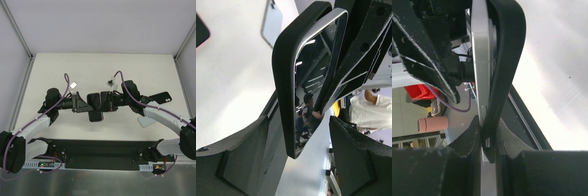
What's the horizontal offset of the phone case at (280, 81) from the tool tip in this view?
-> 10 mm left
